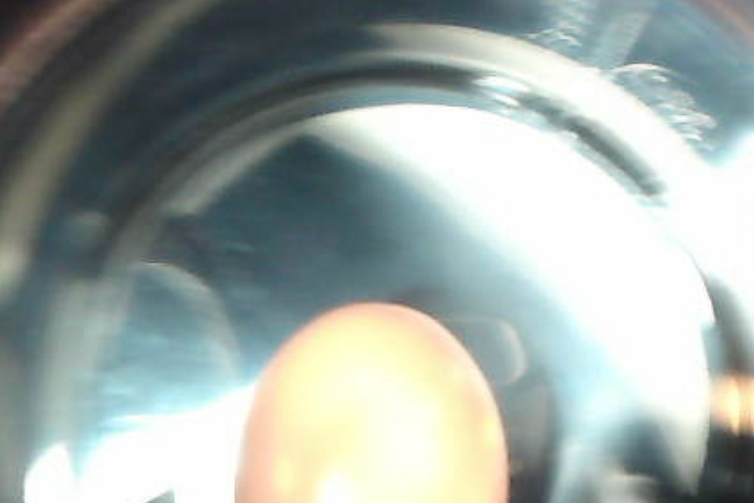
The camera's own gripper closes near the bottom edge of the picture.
Quick one: gripper-relative move to the brown-orange egg at column 370, row 489, all three components, in inches? Answer in JSON. Positive means right and up and forward.
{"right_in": -0.2, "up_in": 0.3, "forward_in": -0.5}
